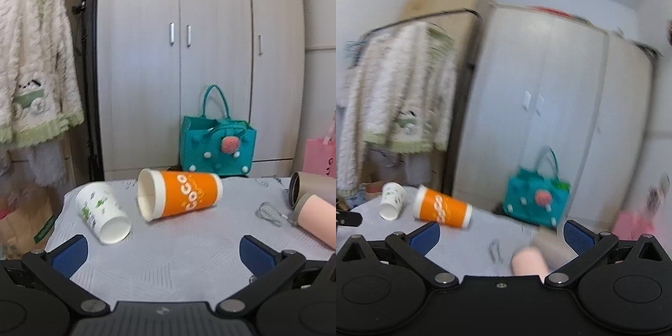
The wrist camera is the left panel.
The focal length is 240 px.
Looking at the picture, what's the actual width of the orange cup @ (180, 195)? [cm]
My estimate is 7.3 centimeters.

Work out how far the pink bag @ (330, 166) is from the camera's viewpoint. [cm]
I'd estimate 88.1 centimeters.

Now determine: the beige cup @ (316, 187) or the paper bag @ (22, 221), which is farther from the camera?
the paper bag

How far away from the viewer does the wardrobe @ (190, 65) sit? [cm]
Its depth is about 92.7 centimeters.

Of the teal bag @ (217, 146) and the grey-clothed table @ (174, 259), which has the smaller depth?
the grey-clothed table

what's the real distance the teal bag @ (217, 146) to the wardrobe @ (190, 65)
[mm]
Somewhere around 377 millimeters.

